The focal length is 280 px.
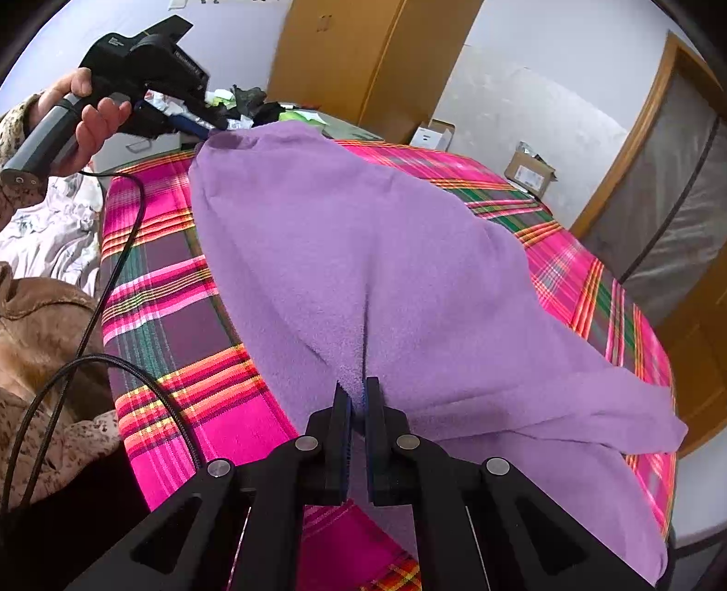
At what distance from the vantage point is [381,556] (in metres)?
0.080

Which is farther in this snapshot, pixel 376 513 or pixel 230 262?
pixel 230 262

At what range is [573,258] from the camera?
40.2 cm

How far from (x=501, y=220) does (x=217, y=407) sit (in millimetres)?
410

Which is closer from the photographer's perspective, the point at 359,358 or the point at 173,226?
the point at 359,358

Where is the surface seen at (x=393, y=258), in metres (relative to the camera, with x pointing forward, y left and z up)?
(0.167, -0.017, 0.022)

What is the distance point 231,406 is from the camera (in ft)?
0.364

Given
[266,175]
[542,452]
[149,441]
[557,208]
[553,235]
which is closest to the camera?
[149,441]

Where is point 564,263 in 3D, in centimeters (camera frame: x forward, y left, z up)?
(36.5, -31.4, 5.5)

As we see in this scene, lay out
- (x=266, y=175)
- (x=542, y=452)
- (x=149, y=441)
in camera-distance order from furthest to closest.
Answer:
(x=266, y=175) > (x=542, y=452) > (x=149, y=441)

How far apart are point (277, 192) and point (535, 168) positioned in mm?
1258

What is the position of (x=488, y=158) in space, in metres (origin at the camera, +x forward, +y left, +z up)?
(1.253, -0.641, 0.717)

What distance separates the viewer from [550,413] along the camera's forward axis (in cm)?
13.0

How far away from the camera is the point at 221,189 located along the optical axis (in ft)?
0.644

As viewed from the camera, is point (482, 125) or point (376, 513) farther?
point (482, 125)

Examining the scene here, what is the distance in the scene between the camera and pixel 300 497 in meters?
0.058

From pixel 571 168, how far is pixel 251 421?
148.7 cm

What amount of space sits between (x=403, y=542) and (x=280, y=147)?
0.307m

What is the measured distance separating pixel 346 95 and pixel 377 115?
16.6cm

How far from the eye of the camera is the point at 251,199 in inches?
7.65

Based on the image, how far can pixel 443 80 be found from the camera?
1163 mm

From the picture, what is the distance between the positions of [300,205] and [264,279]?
6.9 cm

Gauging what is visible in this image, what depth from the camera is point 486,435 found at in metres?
0.127
